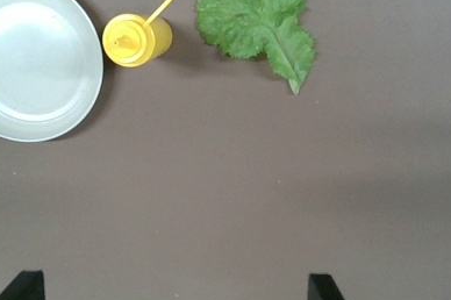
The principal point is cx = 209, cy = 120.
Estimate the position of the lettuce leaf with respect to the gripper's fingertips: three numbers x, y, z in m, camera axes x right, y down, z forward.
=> (0.059, -0.195, 0.348)
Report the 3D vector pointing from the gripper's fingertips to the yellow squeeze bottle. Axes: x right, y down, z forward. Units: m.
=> (-0.053, -0.129, 0.226)
